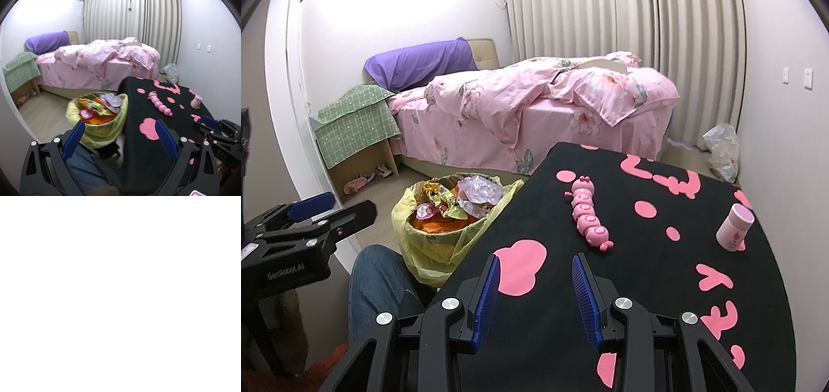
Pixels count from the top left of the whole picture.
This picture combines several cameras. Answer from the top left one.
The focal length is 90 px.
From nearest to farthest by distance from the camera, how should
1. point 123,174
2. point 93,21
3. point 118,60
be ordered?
point 123,174 < point 118,60 < point 93,21

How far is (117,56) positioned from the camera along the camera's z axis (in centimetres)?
70.5

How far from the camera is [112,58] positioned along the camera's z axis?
0.720 m

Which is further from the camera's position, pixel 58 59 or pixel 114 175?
pixel 58 59

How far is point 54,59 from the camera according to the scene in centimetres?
90.8

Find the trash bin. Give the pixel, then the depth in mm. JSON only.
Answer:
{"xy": [98, 133], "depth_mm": 295}

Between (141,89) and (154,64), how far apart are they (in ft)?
1.102

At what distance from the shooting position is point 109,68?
72.3 centimetres

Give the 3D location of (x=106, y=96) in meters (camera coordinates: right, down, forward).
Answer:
(-0.054, 0.002, 0.381)

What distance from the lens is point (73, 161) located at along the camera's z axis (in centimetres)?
20.0

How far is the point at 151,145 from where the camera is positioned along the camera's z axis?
223 millimetres

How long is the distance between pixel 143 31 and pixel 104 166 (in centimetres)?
251.7

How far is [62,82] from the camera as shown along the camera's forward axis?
98.9 cm

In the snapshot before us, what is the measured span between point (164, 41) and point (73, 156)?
101.48 inches

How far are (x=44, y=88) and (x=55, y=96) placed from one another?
357 millimetres

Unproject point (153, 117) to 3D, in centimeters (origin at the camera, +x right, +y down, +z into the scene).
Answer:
(12.5, 7.8, 31.9)

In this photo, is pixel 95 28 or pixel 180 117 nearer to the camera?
pixel 180 117

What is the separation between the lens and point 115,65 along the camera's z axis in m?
0.695
